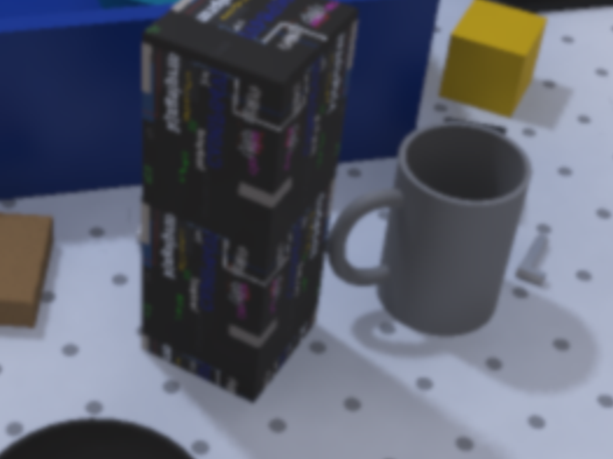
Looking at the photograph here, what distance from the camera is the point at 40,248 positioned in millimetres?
707

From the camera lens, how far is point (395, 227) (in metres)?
0.689

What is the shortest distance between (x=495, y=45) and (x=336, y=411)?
29.1 cm

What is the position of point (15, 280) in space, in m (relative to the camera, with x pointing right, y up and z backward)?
(-0.157, -0.028, -0.686)

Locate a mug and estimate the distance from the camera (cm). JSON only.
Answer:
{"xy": [439, 234], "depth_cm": 66.6}

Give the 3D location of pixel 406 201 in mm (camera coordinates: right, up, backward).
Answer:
(51, 14, -670)

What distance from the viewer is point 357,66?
76.8 cm

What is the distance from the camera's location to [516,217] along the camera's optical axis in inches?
26.57

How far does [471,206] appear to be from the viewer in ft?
2.136

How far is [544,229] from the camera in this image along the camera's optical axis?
0.787m

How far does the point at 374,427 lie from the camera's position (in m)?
0.662

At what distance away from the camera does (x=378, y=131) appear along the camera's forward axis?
0.807 m
